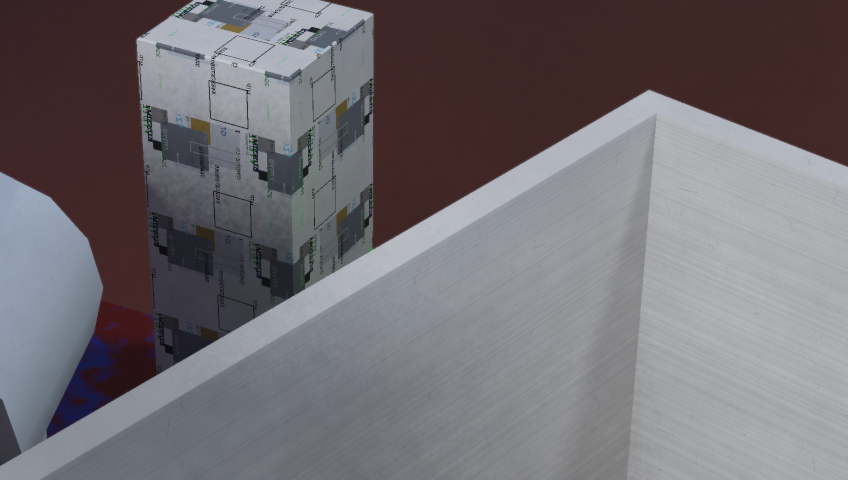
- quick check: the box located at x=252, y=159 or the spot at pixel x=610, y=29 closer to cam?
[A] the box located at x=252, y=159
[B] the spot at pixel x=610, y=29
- A
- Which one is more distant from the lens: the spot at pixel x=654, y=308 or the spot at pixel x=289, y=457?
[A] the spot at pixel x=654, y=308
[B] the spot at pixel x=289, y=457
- A
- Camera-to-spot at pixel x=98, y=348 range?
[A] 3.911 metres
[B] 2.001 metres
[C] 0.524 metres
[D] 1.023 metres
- D
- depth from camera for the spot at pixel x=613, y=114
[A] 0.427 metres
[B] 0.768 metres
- B
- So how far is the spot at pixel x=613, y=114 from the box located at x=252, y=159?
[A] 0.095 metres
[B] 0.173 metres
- B
